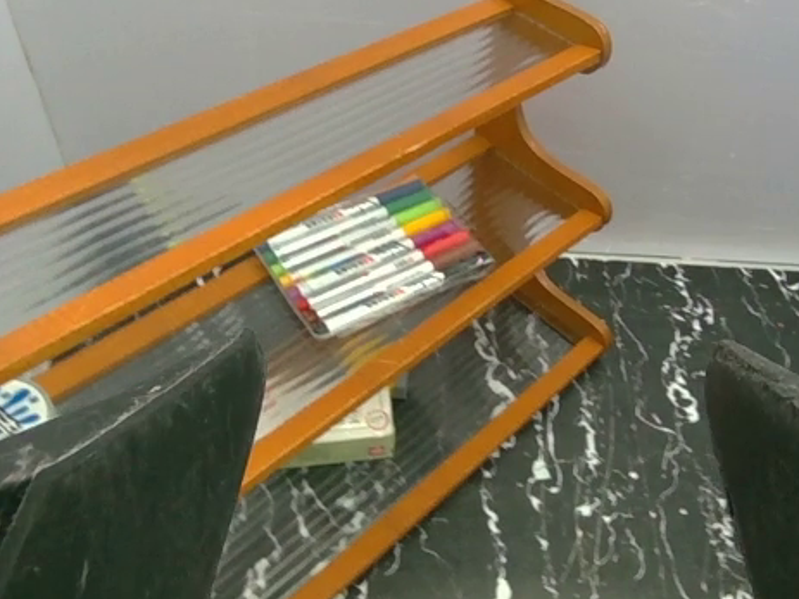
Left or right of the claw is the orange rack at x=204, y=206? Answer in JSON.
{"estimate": "left"}
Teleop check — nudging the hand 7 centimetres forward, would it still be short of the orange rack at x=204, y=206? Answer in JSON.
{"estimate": true}
